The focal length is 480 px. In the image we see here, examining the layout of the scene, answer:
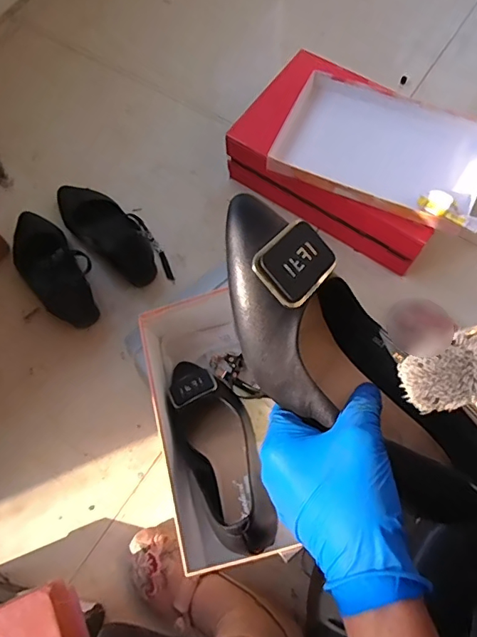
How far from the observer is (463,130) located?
0.699m

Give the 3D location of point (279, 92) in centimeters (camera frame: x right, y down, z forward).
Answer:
(6.4, -35.3, 75.8)

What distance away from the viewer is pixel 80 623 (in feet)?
1.585

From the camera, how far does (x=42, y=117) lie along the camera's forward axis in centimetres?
91.0

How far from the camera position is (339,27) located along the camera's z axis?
0.936m

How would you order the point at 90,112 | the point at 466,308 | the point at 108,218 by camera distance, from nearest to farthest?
the point at 466,308, the point at 108,218, the point at 90,112

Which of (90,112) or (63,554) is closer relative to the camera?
(63,554)

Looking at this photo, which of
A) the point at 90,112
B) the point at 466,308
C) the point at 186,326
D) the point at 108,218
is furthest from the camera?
the point at 90,112

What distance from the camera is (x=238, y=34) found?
0.951 meters

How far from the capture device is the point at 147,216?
2.665 feet

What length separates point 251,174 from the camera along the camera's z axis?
78.9cm

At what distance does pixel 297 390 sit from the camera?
0.981 feet

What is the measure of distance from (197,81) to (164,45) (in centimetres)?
11.2

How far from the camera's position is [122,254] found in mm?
730

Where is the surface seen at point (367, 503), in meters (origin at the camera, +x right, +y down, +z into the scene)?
(0.067, 0.097, 0.254)

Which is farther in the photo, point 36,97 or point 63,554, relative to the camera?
point 36,97

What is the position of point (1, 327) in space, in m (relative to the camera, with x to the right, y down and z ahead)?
(-0.369, 0.014, 0.753)

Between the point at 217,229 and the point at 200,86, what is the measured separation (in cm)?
32.7

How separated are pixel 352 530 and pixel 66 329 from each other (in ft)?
1.970

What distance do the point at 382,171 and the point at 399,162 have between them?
0.026 m

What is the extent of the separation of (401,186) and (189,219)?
0.335m

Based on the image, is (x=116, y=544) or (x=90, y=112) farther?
(x=90, y=112)

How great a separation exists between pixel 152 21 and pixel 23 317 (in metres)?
0.651
